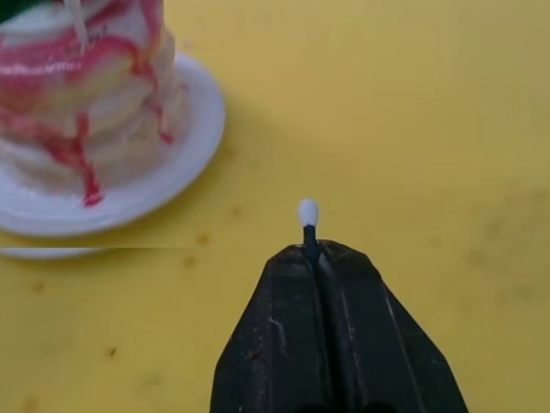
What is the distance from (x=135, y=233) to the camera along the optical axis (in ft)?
0.631

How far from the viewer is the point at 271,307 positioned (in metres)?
0.073

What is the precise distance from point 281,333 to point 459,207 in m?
0.152

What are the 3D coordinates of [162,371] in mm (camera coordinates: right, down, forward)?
(-38, 55, 158)

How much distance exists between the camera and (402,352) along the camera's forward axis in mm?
65

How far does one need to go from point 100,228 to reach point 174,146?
4.4 centimetres

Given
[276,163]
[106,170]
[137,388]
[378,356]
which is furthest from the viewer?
[276,163]

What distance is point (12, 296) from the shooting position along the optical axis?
0.176 meters

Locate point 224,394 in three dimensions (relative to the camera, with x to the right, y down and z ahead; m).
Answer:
(-0.007, 0.024, 0.062)

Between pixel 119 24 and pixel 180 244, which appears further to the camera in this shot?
pixel 180 244

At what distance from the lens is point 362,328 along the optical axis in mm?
68

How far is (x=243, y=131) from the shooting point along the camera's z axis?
22.5 cm

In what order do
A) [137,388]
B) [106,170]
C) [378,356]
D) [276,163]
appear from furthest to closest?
[276,163], [106,170], [137,388], [378,356]

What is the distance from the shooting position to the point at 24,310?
17.3 centimetres

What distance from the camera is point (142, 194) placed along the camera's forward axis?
0.612 ft

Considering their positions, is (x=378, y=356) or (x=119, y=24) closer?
(x=378, y=356)

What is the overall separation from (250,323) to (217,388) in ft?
0.036

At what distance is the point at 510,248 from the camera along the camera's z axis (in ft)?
0.608

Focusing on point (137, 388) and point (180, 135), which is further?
point (180, 135)

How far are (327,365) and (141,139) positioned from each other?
0.139 m

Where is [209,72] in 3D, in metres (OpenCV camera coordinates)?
(-0.032, -0.065, 0.230)

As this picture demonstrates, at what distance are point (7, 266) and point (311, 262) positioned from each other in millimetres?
147

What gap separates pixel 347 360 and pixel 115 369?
0.118 metres
